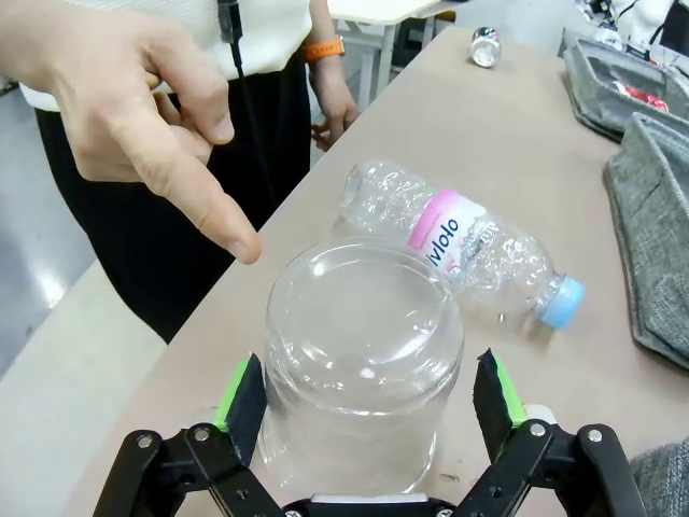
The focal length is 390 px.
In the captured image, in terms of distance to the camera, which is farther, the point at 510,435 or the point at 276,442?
the point at 276,442

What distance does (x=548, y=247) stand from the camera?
0.929ft

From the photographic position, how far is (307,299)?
0.130 m

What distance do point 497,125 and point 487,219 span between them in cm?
24.9

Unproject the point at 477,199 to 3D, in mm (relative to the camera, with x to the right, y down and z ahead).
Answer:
(109, -55, 315)

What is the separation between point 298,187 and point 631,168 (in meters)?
0.320

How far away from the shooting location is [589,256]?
0.280 metres

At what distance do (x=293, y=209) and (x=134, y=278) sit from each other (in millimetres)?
244

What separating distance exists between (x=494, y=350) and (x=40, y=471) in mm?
1334

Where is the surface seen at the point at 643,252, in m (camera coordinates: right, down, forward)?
(0.237, -0.010, 0.251)

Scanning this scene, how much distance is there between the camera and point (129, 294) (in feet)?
1.427

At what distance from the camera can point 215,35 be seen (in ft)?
0.922

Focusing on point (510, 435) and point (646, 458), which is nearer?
point (510, 435)

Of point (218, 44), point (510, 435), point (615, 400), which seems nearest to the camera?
point (510, 435)

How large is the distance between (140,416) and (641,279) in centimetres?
35.3

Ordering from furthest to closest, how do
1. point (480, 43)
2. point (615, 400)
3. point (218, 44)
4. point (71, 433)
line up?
point (71, 433) → point (480, 43) → point (218, 44) → point (615, 400)

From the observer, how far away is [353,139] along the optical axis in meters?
0.365

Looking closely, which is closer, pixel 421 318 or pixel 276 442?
pixel 421 318

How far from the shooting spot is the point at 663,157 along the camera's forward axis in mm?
247

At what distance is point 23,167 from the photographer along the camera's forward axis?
1.775 m

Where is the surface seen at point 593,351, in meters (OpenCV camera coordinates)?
(0.163, 0.058, 0.221)

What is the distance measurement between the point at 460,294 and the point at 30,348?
61.06 inches

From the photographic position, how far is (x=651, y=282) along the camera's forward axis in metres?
0.228
